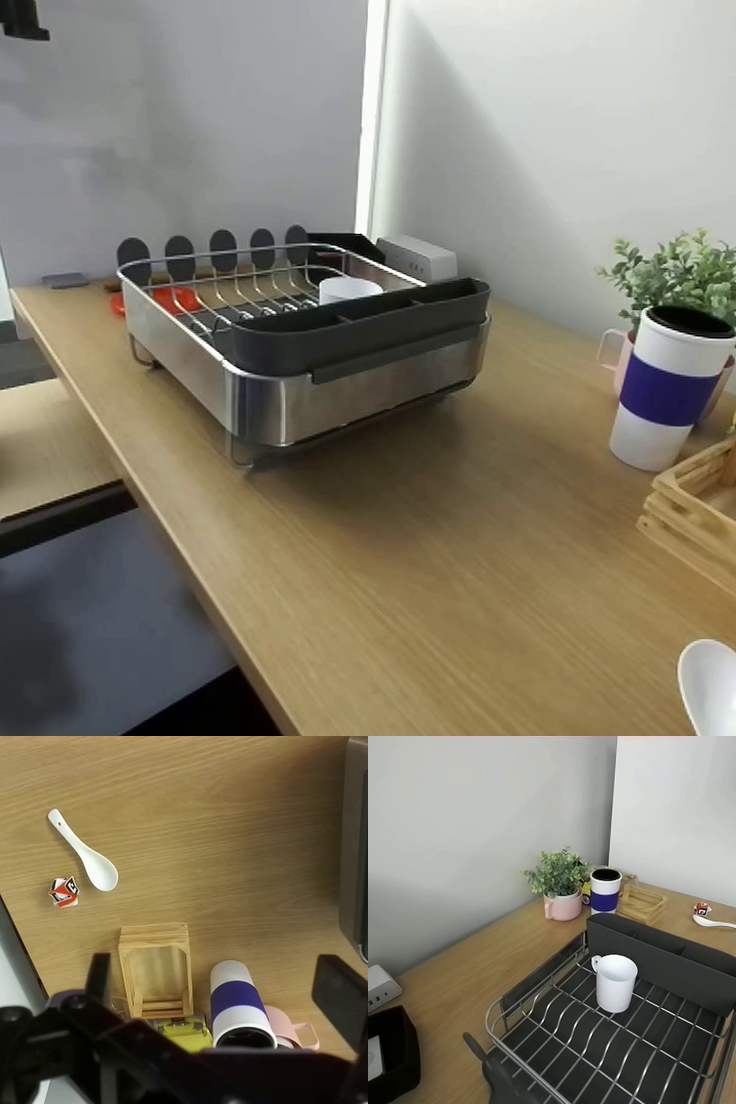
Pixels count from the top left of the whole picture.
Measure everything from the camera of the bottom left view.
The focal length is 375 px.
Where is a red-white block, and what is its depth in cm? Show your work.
Pixel: (64, 891)
Opposite edges: (49, 894), (79, 890)
Size in the image = sqrt((79 - 49)^2 + (894 - 890)^2) = 30 px
Real size: about 4.5 cm
Distance from the camera = focal length * real size / size in the image = 375 * 4.5 / 30 = 56.2 cm
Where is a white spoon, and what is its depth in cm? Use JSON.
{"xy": [89, 853], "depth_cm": 54.7}
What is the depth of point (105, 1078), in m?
0.10
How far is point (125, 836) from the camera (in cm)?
54.6
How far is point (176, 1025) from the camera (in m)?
0.69
